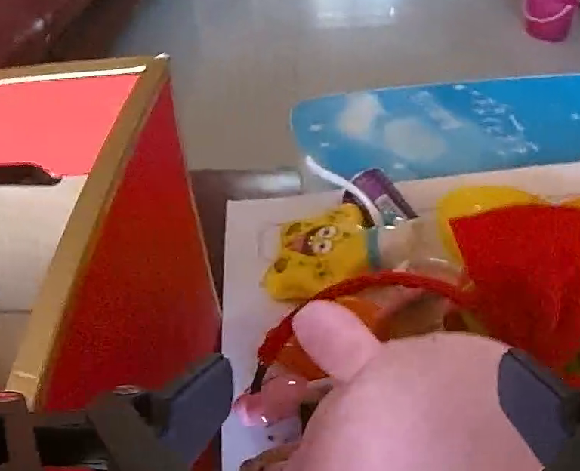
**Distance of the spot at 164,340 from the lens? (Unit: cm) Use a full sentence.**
The depth of the spot at 164,340 is 27.4 cm.

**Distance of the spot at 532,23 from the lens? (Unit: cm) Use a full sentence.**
The depth of the spot at 532,23 is 167.6 cm.

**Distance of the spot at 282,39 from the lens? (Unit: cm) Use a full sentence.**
The depth of the spot at 282,39 is 181.8 cm.

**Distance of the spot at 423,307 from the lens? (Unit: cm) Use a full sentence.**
The depth of the spot at 423,307 is 32.0 cm.

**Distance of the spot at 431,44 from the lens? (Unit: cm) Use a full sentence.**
The depth of the spot at 431,44 is 170.7 cm.

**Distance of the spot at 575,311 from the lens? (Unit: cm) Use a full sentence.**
The depth of the spot at 575,311 is 22.8 cm.

